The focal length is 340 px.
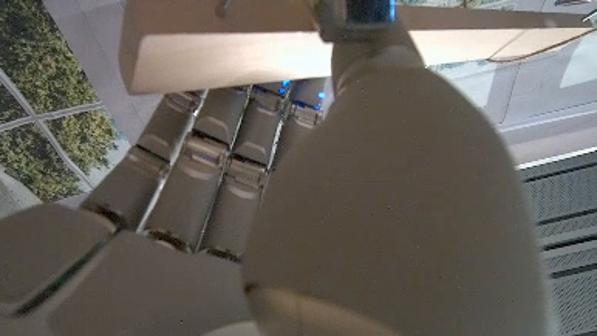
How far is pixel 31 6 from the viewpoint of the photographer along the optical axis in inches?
18.11

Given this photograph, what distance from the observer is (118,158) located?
67.1 centimetres

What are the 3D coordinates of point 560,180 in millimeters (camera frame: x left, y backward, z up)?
(-1089, -1564, -50)

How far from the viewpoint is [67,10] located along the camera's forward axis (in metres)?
0.47

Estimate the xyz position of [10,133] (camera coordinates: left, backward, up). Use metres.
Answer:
(0.529, -0.580, 0.058)

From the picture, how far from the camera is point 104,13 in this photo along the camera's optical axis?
0.48m

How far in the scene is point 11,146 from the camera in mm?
596

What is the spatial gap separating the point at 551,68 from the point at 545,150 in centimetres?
23.6

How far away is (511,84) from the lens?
72.8 centimetres

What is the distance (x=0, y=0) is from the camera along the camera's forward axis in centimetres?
44.4

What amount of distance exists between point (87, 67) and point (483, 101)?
74.9 centimetres

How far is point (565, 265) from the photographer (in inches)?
54.12

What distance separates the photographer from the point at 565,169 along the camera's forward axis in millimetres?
1599

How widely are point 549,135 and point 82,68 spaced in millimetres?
989

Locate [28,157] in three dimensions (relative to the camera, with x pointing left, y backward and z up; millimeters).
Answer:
(526, -620, 19)
